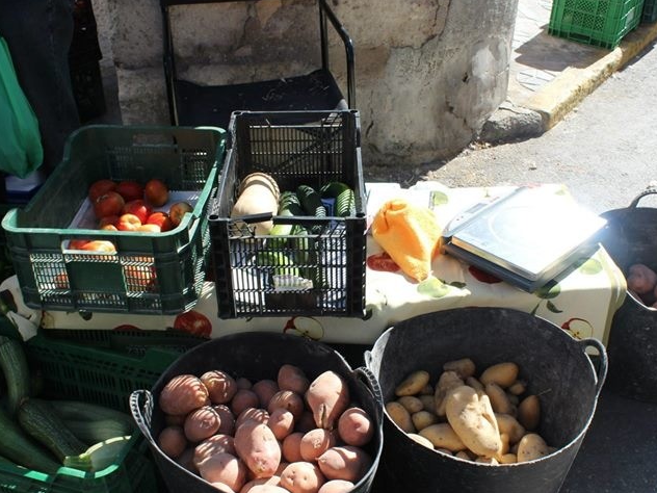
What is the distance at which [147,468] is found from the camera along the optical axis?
8.55 ft

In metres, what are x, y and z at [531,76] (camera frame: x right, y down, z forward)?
(1.54, -1.28, 5.93)

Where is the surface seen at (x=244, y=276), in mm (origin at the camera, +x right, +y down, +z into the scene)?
(-278, 99, 2616)

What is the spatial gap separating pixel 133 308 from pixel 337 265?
27.3 inches

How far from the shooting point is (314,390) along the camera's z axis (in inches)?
101

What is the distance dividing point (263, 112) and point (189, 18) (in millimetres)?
1334

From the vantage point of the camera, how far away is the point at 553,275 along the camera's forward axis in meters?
2.82

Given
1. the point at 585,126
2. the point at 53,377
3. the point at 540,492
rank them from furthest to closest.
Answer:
the point at 585,126 > the point at 53,377 > the point at 540,492

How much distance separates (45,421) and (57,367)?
10.9 inches

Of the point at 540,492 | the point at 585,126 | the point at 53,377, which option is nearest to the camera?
the point at 540,492

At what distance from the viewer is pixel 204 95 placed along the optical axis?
4.00 metres

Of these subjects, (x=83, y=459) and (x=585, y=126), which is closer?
(x=83, y=459)

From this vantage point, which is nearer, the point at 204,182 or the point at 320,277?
the point at 320,277

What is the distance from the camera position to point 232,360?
2793 millimetres

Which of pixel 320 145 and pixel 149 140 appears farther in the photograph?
pixel 149 140

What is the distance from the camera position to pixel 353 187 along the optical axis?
308cm

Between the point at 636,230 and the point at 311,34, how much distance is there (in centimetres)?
200

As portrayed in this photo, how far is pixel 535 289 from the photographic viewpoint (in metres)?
2.79

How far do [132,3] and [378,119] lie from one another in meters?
1.54

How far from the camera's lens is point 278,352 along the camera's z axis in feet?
9.21

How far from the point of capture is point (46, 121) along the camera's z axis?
3640mm

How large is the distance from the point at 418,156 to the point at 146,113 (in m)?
1.67

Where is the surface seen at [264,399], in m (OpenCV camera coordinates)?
(-0.22, 0.52, 2.68)
